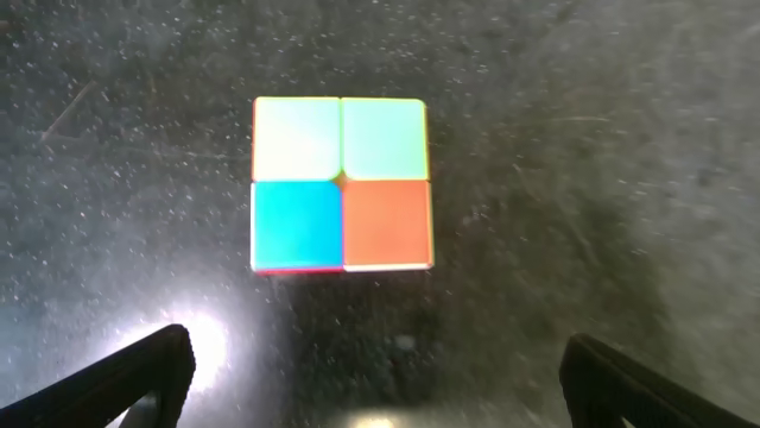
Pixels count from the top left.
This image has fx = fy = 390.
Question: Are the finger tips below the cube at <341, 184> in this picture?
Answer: yes

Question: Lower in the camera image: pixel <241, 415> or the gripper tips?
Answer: pixel <241, 415>

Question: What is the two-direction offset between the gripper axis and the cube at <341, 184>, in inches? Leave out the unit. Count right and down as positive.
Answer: [-0.4, -1.2]

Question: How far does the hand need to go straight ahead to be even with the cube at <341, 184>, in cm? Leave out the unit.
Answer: 2.7

